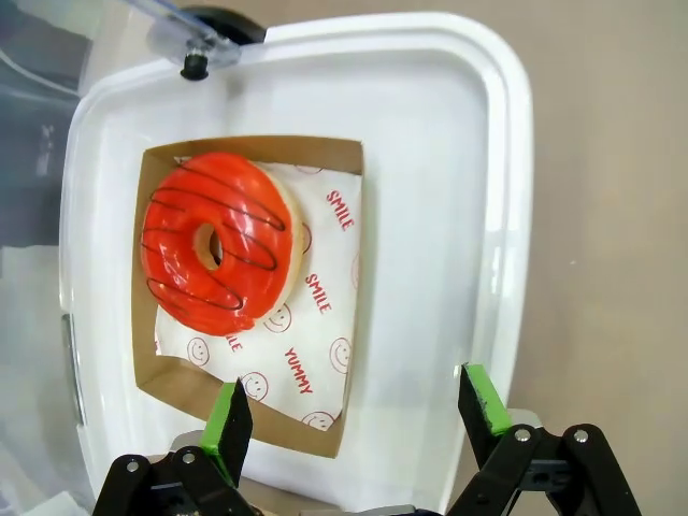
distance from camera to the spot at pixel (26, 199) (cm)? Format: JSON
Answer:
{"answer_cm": 21.1}
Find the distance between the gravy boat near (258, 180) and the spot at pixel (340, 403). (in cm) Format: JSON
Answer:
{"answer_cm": null}
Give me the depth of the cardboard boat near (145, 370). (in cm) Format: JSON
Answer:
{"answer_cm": 20.8}
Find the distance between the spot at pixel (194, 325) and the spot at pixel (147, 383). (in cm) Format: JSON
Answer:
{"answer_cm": 6.1}
